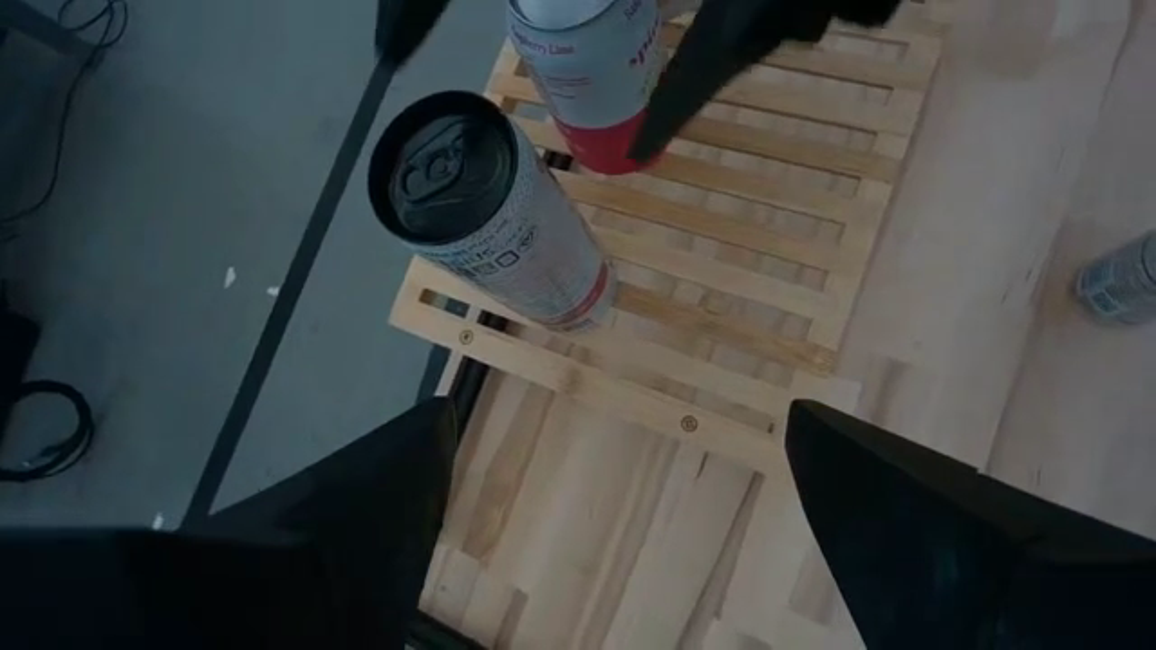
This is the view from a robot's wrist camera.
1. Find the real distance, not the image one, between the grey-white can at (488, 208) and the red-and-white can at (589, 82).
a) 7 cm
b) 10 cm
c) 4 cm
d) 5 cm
b
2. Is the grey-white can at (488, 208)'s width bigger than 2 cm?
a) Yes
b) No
a
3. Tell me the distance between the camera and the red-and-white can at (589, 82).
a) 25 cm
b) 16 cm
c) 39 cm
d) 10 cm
a
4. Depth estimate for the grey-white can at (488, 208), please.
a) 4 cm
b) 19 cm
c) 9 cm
b
